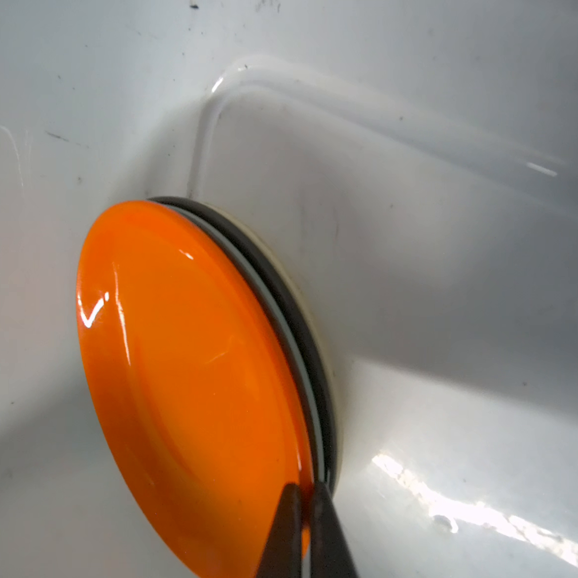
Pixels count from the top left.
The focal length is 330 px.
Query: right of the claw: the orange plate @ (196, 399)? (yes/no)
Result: no
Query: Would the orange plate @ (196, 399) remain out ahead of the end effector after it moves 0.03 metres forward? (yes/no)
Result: yes
